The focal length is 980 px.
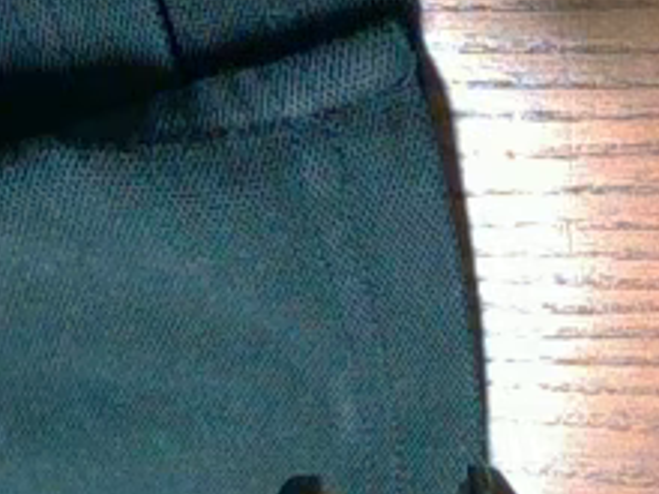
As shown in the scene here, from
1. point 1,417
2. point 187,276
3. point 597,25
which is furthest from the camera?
point 1,417

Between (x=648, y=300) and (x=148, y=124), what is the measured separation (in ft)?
0.254

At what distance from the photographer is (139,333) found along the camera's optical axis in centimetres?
15.7

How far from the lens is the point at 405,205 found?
13.9 centimetres

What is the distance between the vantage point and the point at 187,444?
16.9 cm

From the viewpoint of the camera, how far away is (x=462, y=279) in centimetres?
14.5

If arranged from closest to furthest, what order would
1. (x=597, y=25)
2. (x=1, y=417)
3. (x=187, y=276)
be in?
(x=597, y=25), (x=187, y=276), (x=1, y=417)

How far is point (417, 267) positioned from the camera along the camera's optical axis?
144 mm

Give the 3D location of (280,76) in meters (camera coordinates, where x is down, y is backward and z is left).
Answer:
(-0.023, -0.129, 0.006)

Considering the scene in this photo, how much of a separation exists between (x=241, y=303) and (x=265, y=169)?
0.024 meters

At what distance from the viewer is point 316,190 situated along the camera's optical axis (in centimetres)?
13.8

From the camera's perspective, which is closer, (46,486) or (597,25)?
(597,25)

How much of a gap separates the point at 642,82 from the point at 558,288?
0.034m

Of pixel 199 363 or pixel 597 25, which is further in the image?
pixel 199 363

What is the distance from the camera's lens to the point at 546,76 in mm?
128

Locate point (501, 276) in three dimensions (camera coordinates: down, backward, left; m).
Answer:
(0.004, -0.145, -0.026)

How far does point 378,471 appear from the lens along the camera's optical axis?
16.5cm

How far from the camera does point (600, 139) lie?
0.131 m

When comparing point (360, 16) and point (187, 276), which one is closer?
point (360, 16)

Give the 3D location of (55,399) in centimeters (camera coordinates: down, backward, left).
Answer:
(2.5, -16.7, 4.5)

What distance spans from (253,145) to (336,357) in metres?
0.039

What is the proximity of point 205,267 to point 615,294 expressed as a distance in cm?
6.1
